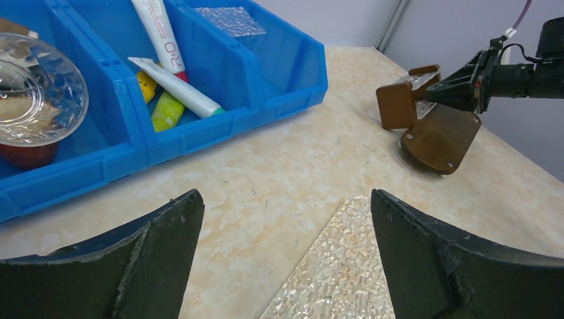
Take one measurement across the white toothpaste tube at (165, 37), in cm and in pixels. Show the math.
Real size ≈ 3.2 cm
Endpoints: (153, 43), (173, 34)
Size in the image = √((173 − 153)² + (43 − 34)²) = 22 px
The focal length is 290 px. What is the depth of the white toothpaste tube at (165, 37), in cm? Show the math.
Distance = focal length × real size / size in the image = 290 × 3.2 / 22 = 42.2 cm
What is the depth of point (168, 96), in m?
0.404
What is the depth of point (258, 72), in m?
0.371
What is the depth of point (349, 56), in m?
0.768
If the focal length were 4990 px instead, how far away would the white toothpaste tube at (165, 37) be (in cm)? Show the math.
Distance = focal length × real size / size in the image = 4990 × 3.2 / 22 = 725.8 cm
